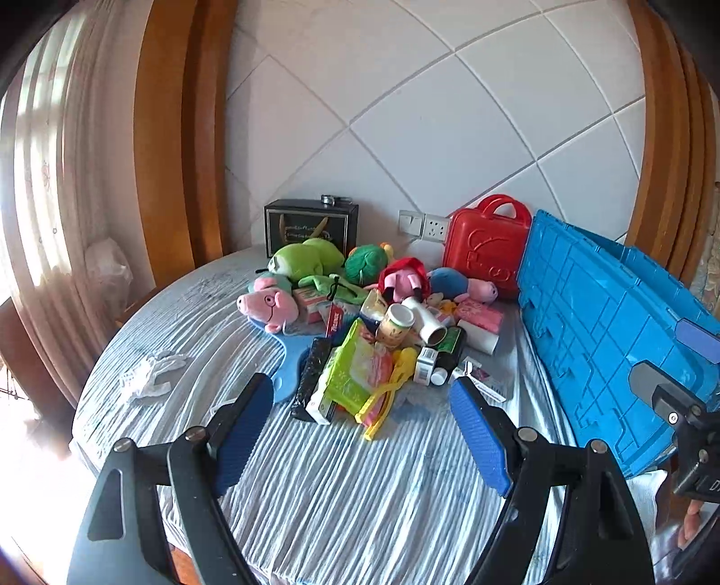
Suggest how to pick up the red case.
Grip it by its top handle.
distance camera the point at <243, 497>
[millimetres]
276mm.
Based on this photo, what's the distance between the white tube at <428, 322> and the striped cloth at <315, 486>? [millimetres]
328mm.
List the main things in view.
Plush toys, packages, bottles, red case, blue crate, black box, curtain, gripper
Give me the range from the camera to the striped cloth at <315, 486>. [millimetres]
306mm.
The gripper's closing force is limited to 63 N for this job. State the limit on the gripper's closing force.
The closing force is limited to 63 N.
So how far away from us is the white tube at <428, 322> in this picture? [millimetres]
484mm.
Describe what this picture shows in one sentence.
A robot gripper faces a round, cloth-covered table piled with plush toys, packages and small containers, with a blue crate and a red case nearby.
